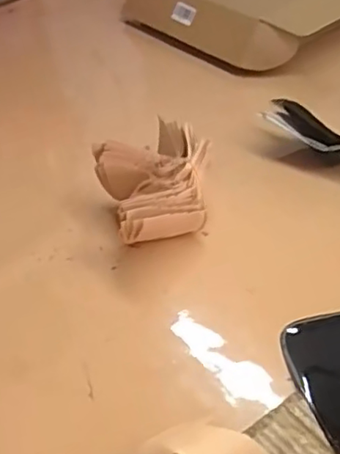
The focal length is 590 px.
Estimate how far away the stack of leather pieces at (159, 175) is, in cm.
68.9
